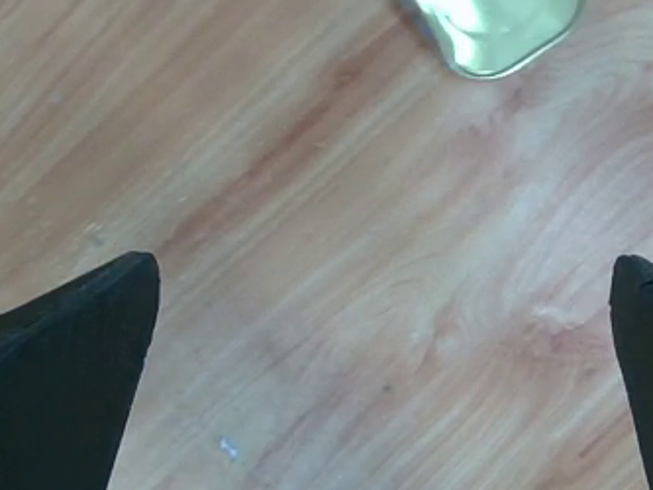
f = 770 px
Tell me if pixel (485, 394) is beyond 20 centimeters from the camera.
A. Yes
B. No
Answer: A.
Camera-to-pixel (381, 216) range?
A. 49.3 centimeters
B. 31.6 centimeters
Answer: B.
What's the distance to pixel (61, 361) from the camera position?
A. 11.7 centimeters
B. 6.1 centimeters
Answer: A.
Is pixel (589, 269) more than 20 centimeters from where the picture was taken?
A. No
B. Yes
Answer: B.
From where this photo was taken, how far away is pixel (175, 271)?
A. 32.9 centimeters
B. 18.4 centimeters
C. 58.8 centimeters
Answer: A.
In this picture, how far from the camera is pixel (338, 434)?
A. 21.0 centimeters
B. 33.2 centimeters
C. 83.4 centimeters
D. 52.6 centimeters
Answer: B.
